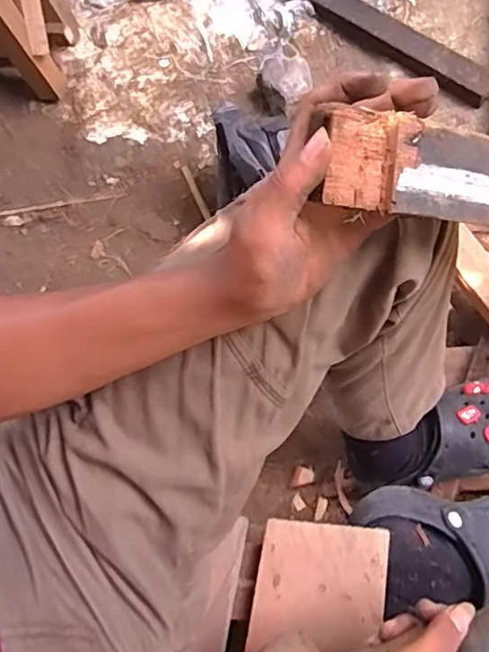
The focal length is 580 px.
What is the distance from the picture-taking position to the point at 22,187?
41.74 inches

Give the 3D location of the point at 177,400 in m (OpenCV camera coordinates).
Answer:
(-0.037, 0.043, 0.418)

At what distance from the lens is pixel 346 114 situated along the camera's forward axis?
0.27 m

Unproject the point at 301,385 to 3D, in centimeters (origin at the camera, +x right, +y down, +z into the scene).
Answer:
(4.9, 3.9, 45.0)

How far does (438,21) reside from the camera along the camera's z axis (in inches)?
38.73

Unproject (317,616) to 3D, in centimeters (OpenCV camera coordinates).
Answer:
(7.2, 23.5, 53.5)

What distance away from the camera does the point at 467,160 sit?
30.1 cm

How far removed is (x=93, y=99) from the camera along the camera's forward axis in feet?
3.58

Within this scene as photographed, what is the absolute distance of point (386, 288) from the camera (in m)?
0.38

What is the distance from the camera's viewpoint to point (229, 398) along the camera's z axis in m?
0.42

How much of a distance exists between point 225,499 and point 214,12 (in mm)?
982

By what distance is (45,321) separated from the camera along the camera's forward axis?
14.63 inches

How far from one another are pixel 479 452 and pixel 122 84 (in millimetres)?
889

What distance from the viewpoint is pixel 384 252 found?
0.36 meters
